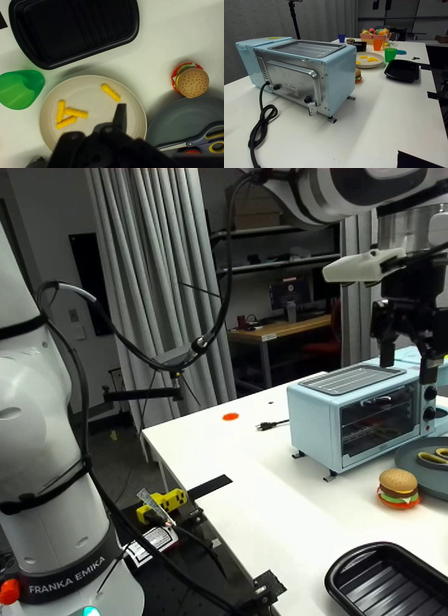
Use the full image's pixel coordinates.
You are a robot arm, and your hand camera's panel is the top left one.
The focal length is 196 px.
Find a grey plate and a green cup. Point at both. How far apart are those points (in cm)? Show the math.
Grey plate: pixel (179, 119), depth ≈ 49.0 cm
Green cup: pixel (14, 91), depth ≈ 42.4 cm
Difference across the image ≈ 37.8 cm
Depth difference = 49.0 − 42.4 = 6.6 cm
Total distance = √(difference across the image² + depth difference²) = √(37.8² + 6.6²) = 38.4 cm
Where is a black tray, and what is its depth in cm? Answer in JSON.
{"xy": [75, 23], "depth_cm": 41.7}
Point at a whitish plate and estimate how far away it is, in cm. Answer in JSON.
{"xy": [91, 95], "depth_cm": 46.7}
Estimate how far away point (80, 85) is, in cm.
45.4
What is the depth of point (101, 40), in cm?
42.9
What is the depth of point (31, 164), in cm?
49.9
